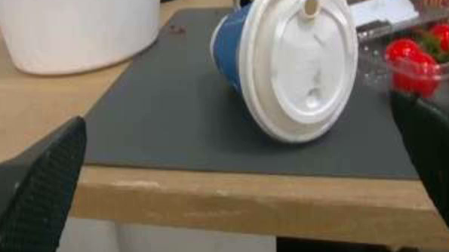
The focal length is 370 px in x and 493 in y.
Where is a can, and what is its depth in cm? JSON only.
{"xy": [284, 48], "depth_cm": 23.5}
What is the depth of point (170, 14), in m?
0.615
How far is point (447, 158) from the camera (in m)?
0.091
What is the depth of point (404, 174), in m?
0.223
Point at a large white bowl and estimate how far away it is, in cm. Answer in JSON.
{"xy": [75, 10], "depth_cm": 38.1}
